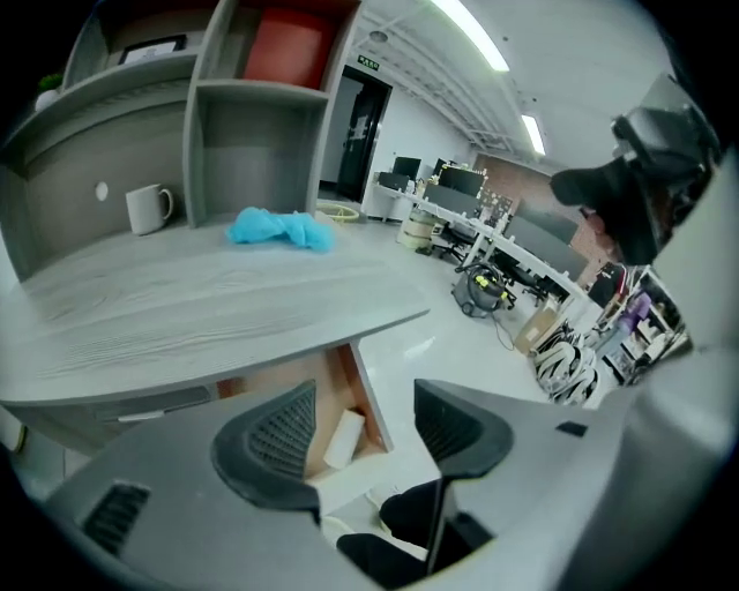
Q1. What is the distance between the blue cloth at 280,227 and the spot at 507,171, measured point to point?
[A] 69.5 inches
[B] 120.2 inches
[C] 208.0 inches
A1. [C]

Q2. Give me the depth of the blue cloth at 280,227.
[A] 2.8 inches
[B] 1.5 inches
[C] 5.2 inches
[D] 9.7 inches
A2. [D]

Q3. Distance from the spot at 448,286 to the spot at 291,199?
[A] 45.8 inches
[B] 76.5 inches
A3. [B]

Q4. Tell me how far it is between the spot at 417,313 and the spot at 330,378.
[A] 2.9 inches
[B] 6.7 inches
[C] 1.9 inches
[D] 4.4 inches
A4. [B]

Q5. Depth to the spot at 417,313, please.
[A] 13.4 inches
[B] 7.8 inches
[C] 4.6 inches
A5. [B]

Q6. what depth is the spot at 409,210 at
[A] 500.5 inches
[B] 228.6 inches
[C] 104.4 inches
[D] 1095.7 inches
A6. [C]

Q7. How far does the camera sit from the spot at 387,245?
[A] 100.6 inches
[B] 46.3 inches
A7. [A]

Q8. Pick the farther one: the spot at 291,199 or the spot at 330,378.
[A] the spot at 330,378
[B] the spot at 291,199
A8. [B]

